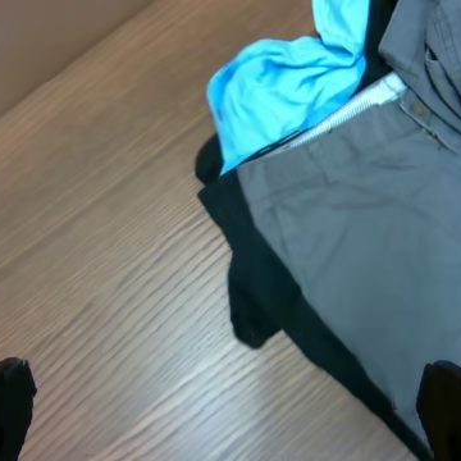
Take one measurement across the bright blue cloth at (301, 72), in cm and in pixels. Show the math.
True size ≈ 19.9 cm
Opposite edges: (216, 132), (368, 25)
Size in the image = √((368 - 216)² + (132 - 25)²) = 186 px
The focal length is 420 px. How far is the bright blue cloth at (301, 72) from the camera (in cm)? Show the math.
Distance = focal length × true size / size in the image = 420 × 19.9 / 186 = 44.9 cm
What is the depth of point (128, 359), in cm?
40.4
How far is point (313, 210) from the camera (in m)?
0.375
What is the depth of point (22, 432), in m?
0.092
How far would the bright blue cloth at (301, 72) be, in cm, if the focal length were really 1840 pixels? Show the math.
Distance = focal length × true size / size in the image = 1840 × 19.9 / 186 = 196.9 cm
